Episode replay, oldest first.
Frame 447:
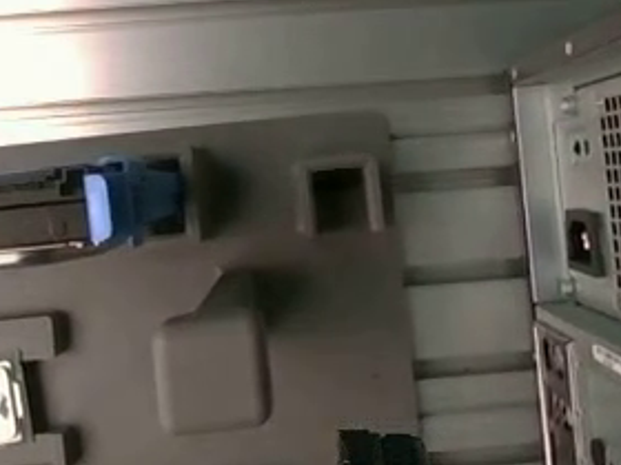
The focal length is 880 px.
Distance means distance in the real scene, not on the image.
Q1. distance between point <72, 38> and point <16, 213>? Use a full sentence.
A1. Measured in 3D, the distance from point <72, 38> to point <16, 213> is 0.170 m.

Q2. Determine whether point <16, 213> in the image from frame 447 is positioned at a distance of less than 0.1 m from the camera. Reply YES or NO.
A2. NO

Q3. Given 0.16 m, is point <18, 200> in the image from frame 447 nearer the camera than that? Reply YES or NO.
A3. NO

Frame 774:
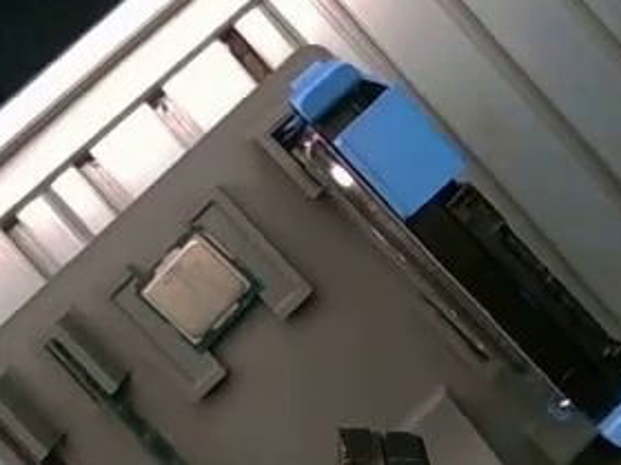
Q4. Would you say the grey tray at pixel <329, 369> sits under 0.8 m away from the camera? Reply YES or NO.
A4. YES

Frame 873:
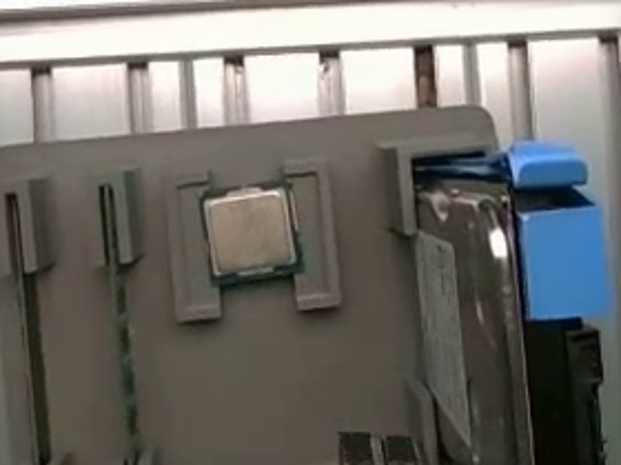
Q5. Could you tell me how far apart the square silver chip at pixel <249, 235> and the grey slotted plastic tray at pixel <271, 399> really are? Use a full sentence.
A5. The square silver chip at pixel <249, 235> and the grey slotted plastic tray at pixel <271, 399> sit about 0.068 m from each other.

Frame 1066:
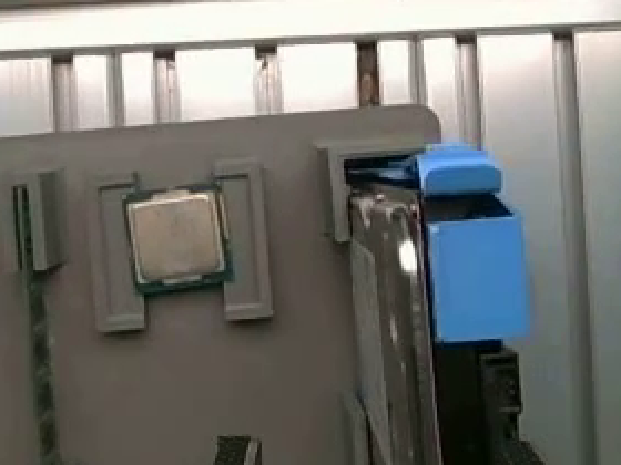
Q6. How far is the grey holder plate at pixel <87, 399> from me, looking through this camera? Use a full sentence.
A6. The distance from the camera to the grey holder plate at pixel <87, 399> is 0.339 m.

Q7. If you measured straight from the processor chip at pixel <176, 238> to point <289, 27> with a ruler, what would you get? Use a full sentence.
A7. The Euclidean distance from the processor chip at pixel <176, 238> to point <289, 27> measures 0.094 m.

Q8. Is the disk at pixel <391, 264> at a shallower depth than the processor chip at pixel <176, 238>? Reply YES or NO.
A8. YES

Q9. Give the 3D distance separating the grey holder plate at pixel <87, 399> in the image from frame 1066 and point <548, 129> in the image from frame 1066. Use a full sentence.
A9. Between the grey holder plate at pixel <87, 399> in the image from frame 1066 and point <548, 129> in the image from frame 1066, the distance is 0.208 m.

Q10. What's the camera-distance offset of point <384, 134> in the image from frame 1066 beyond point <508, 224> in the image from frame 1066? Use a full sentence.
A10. The depth of point <384, 134> in the image from frame 1066 exceeds that of point <508, 224> in the image from frame 1066 by 0.146 m.

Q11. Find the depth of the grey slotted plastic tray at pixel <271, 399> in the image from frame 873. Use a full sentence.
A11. The grey slotted plastic tray at pixel <271, 399> in the image from frame 873 sits 0.362 m from the camera.

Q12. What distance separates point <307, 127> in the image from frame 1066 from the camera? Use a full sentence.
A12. The camera sees point <307, 127> in the image from frame 1066 at a depth of 0.337 m.

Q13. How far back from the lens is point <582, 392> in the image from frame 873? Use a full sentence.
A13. The camera sees point <582, 392> in the image from frame 873 at a depth of 0.215 m.

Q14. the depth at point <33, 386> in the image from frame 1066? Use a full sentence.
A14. Point <33, 386> in the image from frame 1066 has a depth from the camera of 0.322 m.

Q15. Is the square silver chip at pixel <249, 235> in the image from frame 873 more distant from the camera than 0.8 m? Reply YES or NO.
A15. NO

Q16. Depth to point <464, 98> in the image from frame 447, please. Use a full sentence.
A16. The picture puts point <464, 98> in the image from frame 447 at a depth of 0.373 m.

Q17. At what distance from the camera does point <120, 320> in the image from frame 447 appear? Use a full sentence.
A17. Point <120, 320> in the image from frame 447 appears at a camera distance of 0.371 m.

